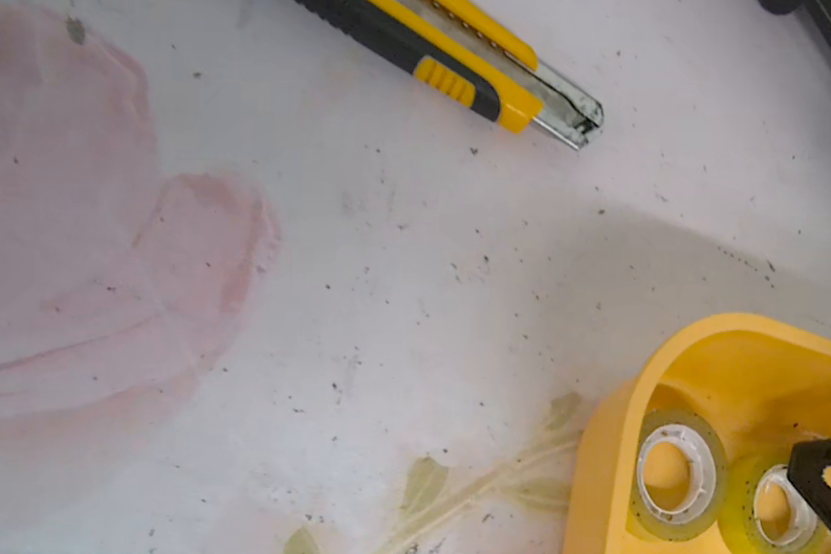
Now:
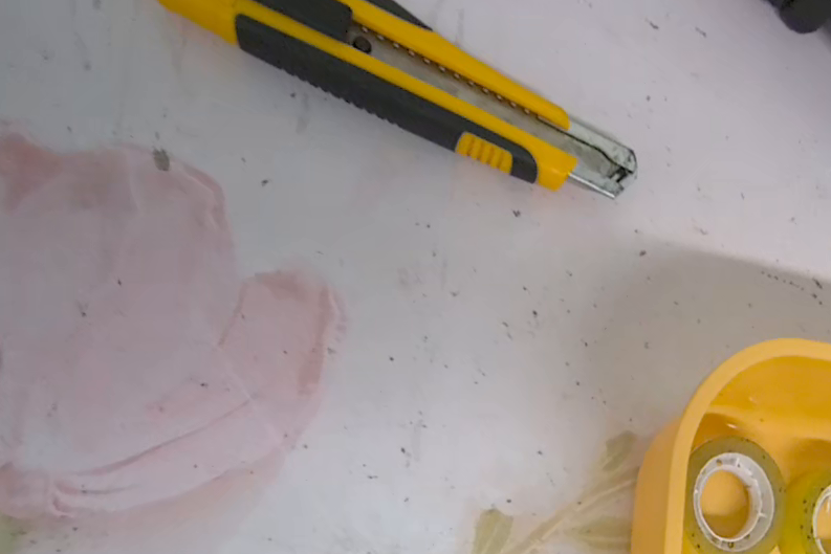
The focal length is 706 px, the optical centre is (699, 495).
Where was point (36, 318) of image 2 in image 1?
out of view
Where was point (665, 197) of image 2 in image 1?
[629, 158]
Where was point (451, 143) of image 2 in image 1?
[409, 66]
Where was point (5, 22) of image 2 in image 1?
out of view
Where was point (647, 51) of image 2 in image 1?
[620, 6]
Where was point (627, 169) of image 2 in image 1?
[593, 121]
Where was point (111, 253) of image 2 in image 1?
[8, 128]
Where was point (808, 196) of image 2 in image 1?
[768, 178]
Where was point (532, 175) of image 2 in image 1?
[494, 113]
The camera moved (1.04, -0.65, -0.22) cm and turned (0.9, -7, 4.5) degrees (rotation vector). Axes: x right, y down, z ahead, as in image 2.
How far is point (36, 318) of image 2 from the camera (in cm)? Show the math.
Match in image 1: out of view, so can't triangulate
Estimated depth: about 20.0 cm
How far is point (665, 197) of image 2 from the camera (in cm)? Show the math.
Match in image 1: (629, 158)
Lens distortion: small, but non-square pixels can throw off triangulation
Estimated depth: about 28.7 cm
